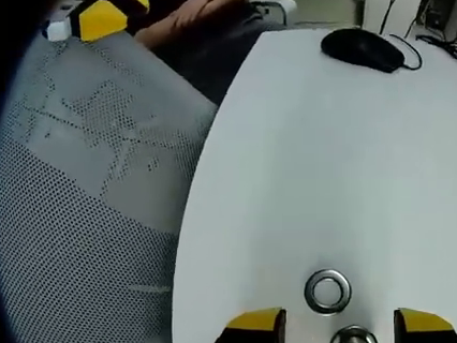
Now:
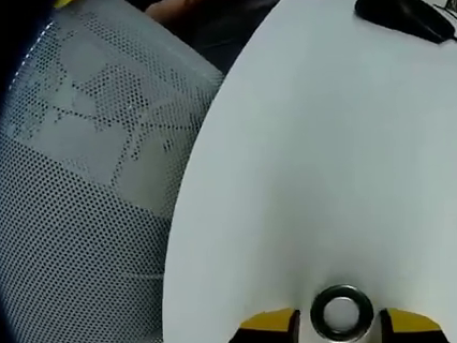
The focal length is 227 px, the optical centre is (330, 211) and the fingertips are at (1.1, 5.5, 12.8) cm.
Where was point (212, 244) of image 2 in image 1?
[215, 251]
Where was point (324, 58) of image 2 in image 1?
[295, 94]
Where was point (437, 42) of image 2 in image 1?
[388, 71]
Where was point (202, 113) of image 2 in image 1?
[199, 140]
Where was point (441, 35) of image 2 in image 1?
[391, 65]
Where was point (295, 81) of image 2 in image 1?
[274, 116]
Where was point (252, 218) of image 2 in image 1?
[249, 226]
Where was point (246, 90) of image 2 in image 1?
[237, 122]
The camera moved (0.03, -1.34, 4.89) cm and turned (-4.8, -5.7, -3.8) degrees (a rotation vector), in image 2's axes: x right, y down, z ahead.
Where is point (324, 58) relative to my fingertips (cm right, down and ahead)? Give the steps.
Match in image 1: (295, 94)
Lens distortion: too large to triangulate
Estimated depth: about 17.1 cm
Right of the camera: about -0.6 cm
Down from the camera: about -13.9 cm
From the fingertips = (right, down, depth) - fingertips = (-0.6, -13.9, 17.1) - (1.1, 5.5, 12.8) = (-1.7, -19.4, 4.3) cm
Would the fingertips close on that exact spot? no
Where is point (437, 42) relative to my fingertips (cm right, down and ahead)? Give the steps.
Match in image 1: (388, 71)
Lens distortion: too large to triangulate
Estimated depth: about 17.1 cm
Right of the camera: about 11.4 cm
Down from the camera: about -18.1 cm
From the fingertips = (right, down, depth) - fingertips = (11.4, -18.1, 17.1) - (1.1, 5.5, 12.8) = (10.3, -23.6, 4.3) cm
Would the fingertips close on that exact spot? no
